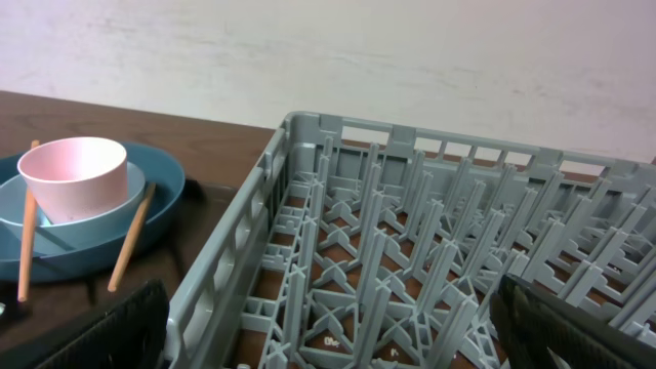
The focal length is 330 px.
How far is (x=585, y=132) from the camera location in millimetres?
571

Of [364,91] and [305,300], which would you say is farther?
[364,91]

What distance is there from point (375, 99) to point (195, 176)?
0.322 metres

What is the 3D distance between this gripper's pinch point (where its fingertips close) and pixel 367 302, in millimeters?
199

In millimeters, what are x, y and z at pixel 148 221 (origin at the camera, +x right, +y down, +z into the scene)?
(-152, 34, 285)

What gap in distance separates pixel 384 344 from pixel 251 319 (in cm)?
10.5

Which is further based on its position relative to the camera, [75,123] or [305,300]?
[75,123]

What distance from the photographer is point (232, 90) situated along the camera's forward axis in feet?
1.941

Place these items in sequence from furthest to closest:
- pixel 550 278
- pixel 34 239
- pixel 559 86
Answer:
1. pixel 559 86
2. pixel 550 278
3. pixel 34 239

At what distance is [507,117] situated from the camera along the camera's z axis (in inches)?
22.45

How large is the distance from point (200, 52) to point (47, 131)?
26.7cm

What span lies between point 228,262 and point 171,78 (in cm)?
47.9

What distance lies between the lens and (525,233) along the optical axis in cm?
39.0

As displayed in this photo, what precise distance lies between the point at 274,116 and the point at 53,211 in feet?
1.287

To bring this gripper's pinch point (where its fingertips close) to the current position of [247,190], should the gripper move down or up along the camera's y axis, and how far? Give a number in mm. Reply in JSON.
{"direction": "up", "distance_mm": 29}

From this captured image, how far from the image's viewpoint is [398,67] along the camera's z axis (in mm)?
547

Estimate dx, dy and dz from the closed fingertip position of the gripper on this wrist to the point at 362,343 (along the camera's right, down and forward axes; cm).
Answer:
(2.6, 7.7, 13.4)

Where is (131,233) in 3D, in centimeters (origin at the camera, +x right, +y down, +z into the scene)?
(-15.2, 4.0, 26.0)

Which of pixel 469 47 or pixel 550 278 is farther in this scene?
pixel 469 47

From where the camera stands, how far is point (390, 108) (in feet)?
1.908

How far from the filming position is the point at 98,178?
26.6 centimetres

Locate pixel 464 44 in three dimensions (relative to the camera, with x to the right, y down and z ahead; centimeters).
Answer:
(22.1, -21.8, 52.2)

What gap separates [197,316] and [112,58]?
580 millimetres

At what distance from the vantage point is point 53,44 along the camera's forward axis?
57.9 cm

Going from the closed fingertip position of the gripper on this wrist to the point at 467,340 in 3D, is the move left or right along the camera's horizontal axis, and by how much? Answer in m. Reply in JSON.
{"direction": "right", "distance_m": 0.111}

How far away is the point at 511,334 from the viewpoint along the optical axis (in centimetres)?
8.2

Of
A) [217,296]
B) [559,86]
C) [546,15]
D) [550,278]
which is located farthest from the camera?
[559,86]
